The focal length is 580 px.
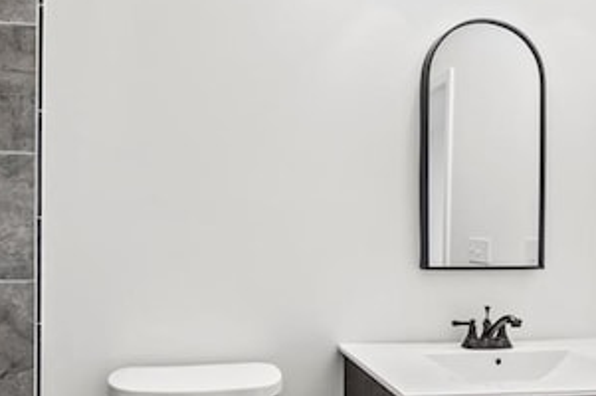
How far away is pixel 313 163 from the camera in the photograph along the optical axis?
1797 millimetres

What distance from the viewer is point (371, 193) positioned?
6.02ft

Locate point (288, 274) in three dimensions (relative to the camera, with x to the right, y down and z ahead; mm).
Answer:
(-37, 235, 1756)

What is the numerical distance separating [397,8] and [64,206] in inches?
46.4

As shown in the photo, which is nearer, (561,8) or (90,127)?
(90,127)

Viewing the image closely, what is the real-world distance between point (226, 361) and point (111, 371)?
334 millimetres

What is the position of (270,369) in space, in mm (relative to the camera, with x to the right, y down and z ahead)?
(-83, 482, 1600)

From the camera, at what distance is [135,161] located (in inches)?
65.8

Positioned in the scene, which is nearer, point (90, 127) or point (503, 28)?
point (90, 127)

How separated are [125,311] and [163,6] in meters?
0.90

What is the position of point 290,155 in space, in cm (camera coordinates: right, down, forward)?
(-3, -12, 178)

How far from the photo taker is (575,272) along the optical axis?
1978 millimetres

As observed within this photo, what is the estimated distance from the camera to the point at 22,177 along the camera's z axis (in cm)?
158

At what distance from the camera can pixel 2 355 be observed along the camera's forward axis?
5.03 ft

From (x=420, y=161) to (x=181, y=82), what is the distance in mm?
774

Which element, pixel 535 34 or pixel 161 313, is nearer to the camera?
pixel 161 313

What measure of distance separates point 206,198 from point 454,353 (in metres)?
0.85

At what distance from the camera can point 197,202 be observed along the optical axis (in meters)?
1.71

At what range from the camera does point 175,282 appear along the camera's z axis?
1.68 meters

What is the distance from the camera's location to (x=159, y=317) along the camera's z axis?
1.65 meters

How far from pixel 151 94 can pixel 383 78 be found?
0.71 metres
